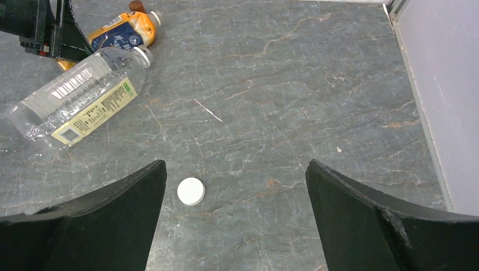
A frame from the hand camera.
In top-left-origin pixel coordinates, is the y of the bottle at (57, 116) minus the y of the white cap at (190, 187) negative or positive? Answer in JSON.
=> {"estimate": "negative"}
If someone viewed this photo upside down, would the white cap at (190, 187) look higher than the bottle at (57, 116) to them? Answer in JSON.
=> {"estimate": "yes"}
